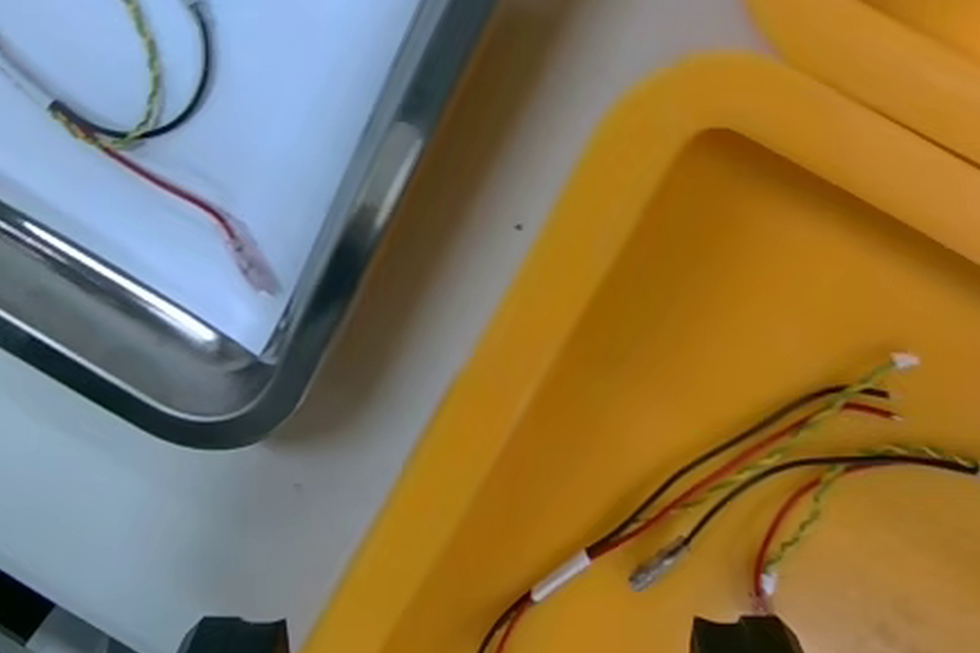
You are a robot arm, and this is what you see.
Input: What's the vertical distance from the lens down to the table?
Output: 24.0 cm
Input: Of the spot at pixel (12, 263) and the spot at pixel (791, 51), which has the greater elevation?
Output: the spot at pixel (791, 51)
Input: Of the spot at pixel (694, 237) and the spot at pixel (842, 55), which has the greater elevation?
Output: the spot at pixel (842, 55)
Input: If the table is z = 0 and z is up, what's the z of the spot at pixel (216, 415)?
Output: 3.1 cm
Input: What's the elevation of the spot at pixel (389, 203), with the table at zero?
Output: 3.4 cm
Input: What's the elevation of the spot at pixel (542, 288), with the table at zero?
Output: 6.9 cm
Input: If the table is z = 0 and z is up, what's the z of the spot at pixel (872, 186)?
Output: 6.8 cm
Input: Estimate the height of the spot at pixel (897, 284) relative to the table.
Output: 0.0 cm
